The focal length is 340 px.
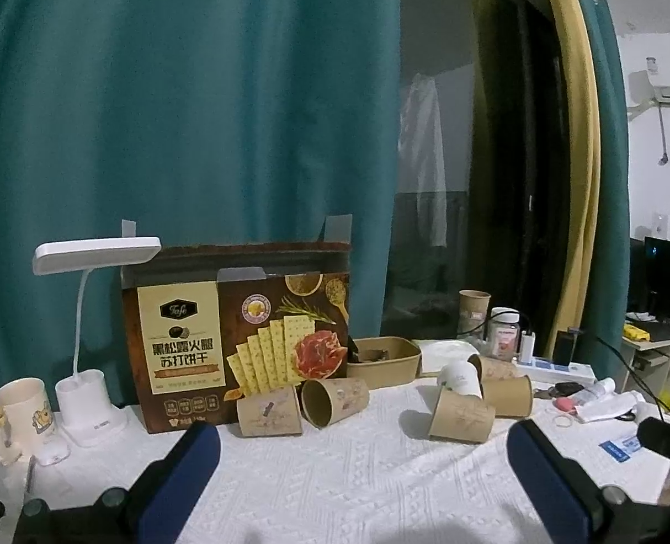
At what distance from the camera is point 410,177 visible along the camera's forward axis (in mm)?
1086

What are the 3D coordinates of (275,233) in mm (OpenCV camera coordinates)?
(-94, -62, 526)

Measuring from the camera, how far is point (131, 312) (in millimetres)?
378

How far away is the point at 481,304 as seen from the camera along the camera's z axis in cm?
68.7

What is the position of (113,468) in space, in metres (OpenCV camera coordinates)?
(-0.292, 0.235, 0.310)

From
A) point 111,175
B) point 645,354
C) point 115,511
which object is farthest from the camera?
point 645,354

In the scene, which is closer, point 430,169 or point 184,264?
point 184,264

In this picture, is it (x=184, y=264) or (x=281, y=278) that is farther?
(x=281, y=278)

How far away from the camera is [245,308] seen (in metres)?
0.44

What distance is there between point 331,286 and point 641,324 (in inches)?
54.33

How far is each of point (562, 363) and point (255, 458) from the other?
60.3cm

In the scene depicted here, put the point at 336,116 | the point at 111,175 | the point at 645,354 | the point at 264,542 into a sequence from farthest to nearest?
the point at 645,354 > the point at 336,116 > the point at 111,175 > the point at 264,542

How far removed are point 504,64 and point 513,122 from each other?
0.785 ft

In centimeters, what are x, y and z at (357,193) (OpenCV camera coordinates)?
(3.3, -12.2, 52.0)

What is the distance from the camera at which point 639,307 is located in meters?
1.16

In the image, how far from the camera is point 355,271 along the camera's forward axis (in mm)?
565

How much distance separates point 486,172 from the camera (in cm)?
109.4

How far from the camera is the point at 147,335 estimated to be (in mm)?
389

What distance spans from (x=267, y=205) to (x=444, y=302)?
0.86 metres

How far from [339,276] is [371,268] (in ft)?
0.30

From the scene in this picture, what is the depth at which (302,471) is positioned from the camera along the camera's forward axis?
348 mm

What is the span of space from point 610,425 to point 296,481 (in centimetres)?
50.3

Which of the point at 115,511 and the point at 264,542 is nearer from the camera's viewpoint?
the point at 115,511
